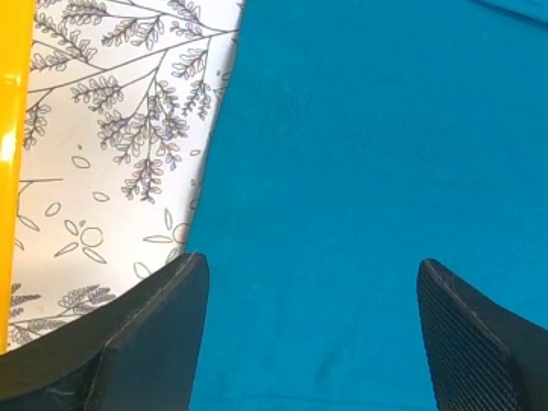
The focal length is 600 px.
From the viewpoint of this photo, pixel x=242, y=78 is 260 millimeters away.
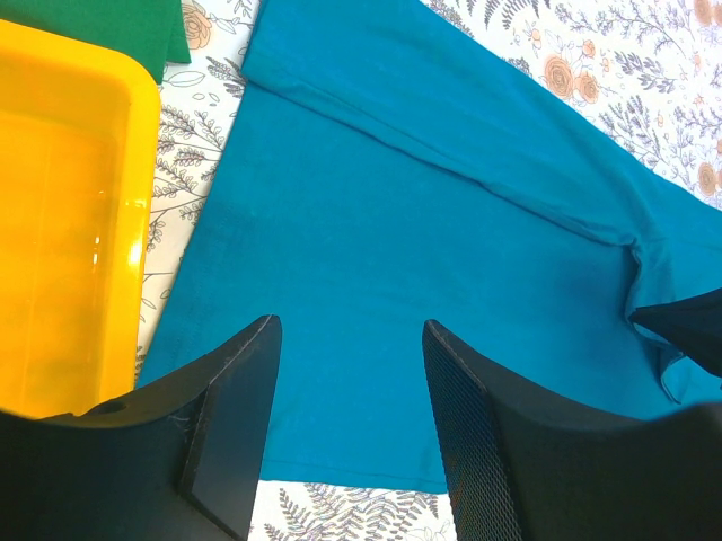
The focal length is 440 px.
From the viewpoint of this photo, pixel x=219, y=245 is 252 millimeters away.
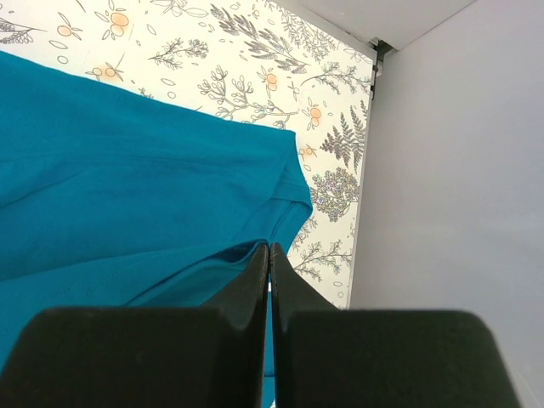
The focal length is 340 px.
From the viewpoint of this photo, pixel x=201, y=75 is 292 millimeters away.
